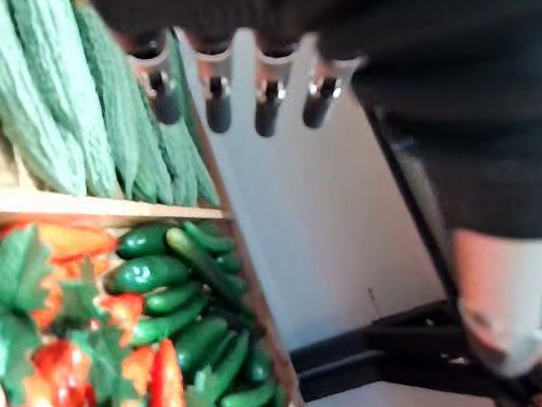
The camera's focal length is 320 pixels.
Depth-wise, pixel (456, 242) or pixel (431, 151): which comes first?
Pixel (431, 151)

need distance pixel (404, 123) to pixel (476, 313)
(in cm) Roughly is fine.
~12 cm

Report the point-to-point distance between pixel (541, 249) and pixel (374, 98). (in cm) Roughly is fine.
~7 cm

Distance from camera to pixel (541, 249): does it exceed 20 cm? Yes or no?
No

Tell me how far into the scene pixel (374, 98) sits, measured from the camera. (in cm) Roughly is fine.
~8 cm

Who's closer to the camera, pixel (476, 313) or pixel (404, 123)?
Pixel (404, 123)

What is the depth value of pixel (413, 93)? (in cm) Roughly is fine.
~7 cm

